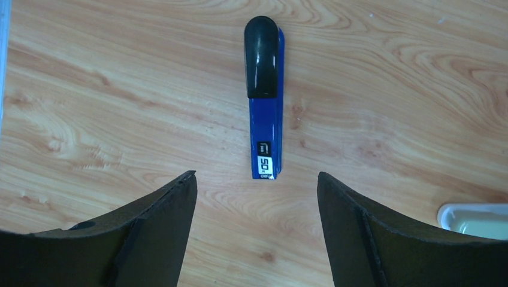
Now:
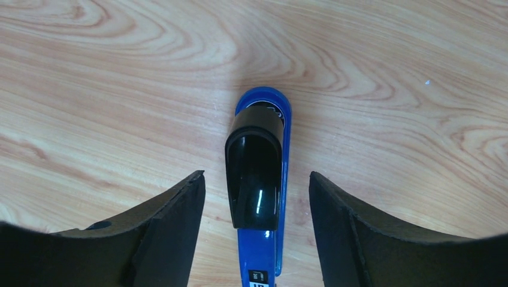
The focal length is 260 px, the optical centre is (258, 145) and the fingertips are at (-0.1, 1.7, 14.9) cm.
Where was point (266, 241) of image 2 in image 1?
[272, 108]
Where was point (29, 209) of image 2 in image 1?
[87, 129]
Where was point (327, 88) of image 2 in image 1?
[307, 22]
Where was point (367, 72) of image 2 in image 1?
[332, 10]
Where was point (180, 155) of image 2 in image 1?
[207, 76]
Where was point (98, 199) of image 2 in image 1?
[143, 117]
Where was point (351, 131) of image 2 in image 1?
[325, 52]
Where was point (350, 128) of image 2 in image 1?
[324, 49]
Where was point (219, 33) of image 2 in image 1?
out of view
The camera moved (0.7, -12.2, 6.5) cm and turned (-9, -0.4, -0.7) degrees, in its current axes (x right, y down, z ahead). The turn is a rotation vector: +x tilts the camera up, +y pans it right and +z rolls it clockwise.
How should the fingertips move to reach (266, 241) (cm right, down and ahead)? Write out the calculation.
Match in image 1: (272, 108)
Lens distortion: small
Corrected for the turn = (272, 108) rotated by (9, 0.4, 0.7) degrees = (275, 65)
Shift in y = 65 - 241 = -176 px
Pixels from centre = 65 - 145 = -80 px
Depth = (focal length * move down - pixels from centre * move ahead) / shift = (260 * (-12.2) - (-80) * 6.5) / (-176) = (-3172 - (-520)) / (-176) = -2652 / (-176) = 15.1 cm
Right of the camera = (x - centre x) * depth / focal length = (266 - 258) * 15.1 / 260 = 0.5 cm
Down from the camera = (y - centre y) * depth / focal length = (241 - 145) * 15.1 / 260 = 5.6 cm
Offset = (right, down, depth) - fingertips = (0.5, 5.6, 15.1) - (-0.1, 1.7, 14.9) = (0.6, 3.9, 0.2) cm
Between the fingers? no
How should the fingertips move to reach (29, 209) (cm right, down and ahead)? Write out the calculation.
Match in image 1: (87, 129)
Lens distortion: small
Corrected for the turn = (87, 129) rotated by (9, 0.4, 0.7) degrees = (86, 85)
Shift in y = 85 - 209 = -124 px
Pixels from centre = 85 - 145 = -60 px
Depth = (focal length * move down - pixels from centre * move ahead) / shift = (260 * (-12.2) - (-60) * 6.5) / (-124) = (-3172 - (-390)) / (-124) = -2782 / (-124) = 22.4 cm
Right of the camera: about -20.1 cm
Down from the camera: about 5.6 cm
Offset = (right, down, depth) - fingertips = (-20.1, 5.6, 22.4) - (-0.1, 1.7, 14.9) = (-20.0, 3.9, 7.5) cm
Between the fingers? no
